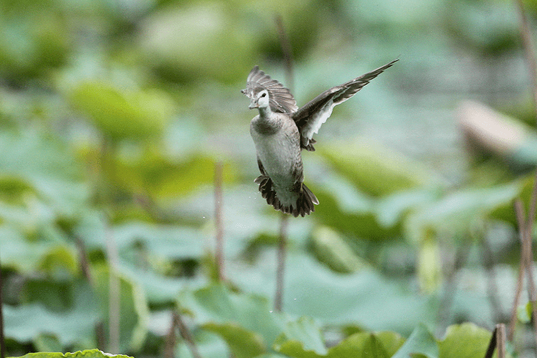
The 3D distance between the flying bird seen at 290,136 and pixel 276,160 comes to 0.07 m.
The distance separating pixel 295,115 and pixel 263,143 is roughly 0.17 m.
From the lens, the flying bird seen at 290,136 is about 2.33 m away.
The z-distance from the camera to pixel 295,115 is 2.41 m.
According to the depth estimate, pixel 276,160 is 2.29 m from the camera.
